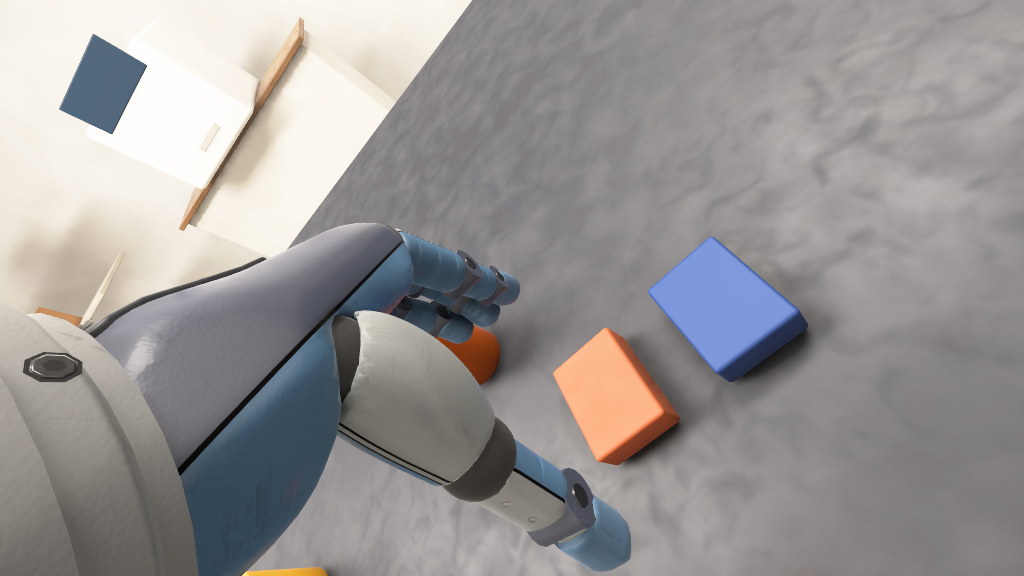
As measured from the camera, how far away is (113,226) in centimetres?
286.4

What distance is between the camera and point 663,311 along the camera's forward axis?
1.001 feet

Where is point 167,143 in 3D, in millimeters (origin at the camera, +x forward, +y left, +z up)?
(1917, 1545, 648)

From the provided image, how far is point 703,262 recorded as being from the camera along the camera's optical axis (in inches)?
11.67

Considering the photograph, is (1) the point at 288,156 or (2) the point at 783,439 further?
(1) the point at 288,156

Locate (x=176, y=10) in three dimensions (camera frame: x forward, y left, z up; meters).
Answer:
(2.286, 1.794, 1.484)

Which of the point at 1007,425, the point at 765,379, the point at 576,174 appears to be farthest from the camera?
the point at 576,174

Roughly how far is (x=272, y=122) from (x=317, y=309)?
2.48 m

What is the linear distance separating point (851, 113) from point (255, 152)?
249.4 cm

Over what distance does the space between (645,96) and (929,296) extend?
0.988ft

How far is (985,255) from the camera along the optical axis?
225 mm

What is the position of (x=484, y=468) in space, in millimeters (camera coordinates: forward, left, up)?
(89, 6, -37)

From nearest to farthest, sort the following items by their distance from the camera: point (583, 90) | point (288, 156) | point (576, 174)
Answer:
point (576, 174), point (583, 90), point (288, 156)

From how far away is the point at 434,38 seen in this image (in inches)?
109.28

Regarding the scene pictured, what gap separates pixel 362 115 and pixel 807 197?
2325mm

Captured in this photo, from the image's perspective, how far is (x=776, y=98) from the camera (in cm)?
34.0

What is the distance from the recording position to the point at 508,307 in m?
0.46

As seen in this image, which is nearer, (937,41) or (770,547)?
(770,547)

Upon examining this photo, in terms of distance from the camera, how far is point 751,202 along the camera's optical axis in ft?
1.05

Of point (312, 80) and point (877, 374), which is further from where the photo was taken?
point (312, 80)

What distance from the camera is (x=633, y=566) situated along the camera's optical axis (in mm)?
282

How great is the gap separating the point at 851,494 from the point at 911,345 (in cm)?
8.6

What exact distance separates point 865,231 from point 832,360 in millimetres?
85
